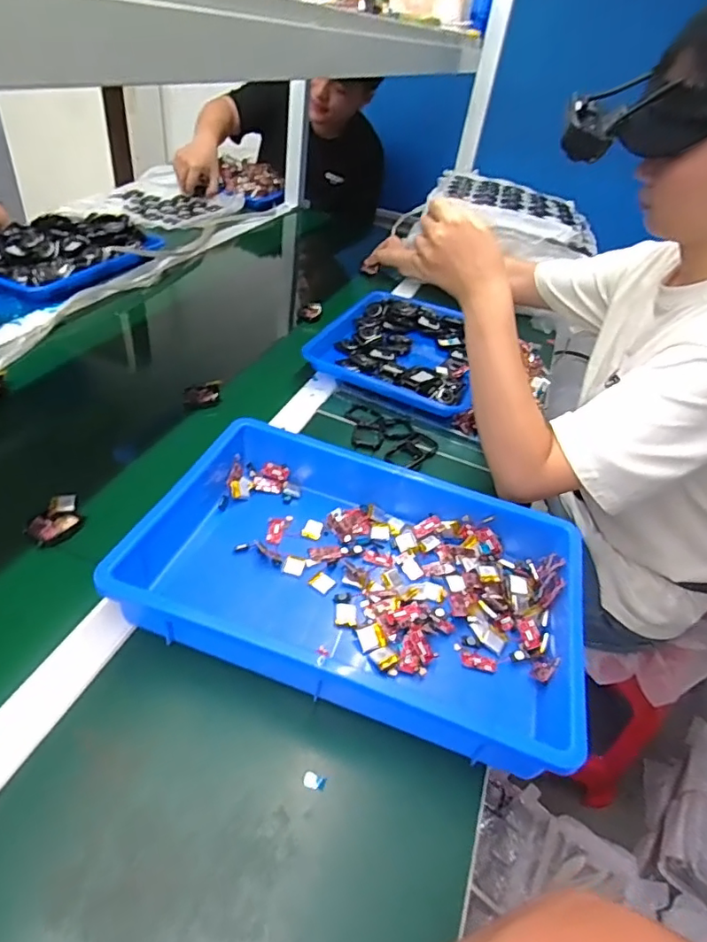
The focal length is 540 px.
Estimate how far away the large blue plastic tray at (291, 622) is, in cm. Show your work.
Opposite edges: (95, 567), (585, 763)
True size ≈ 48.4 cm
Size in pixels = √((585 - 95)² + (763 - 567)²) = 528 px
Depth = focal length × true size / size in pixels = 540 × 48.4 / 528 = 49.5 cm
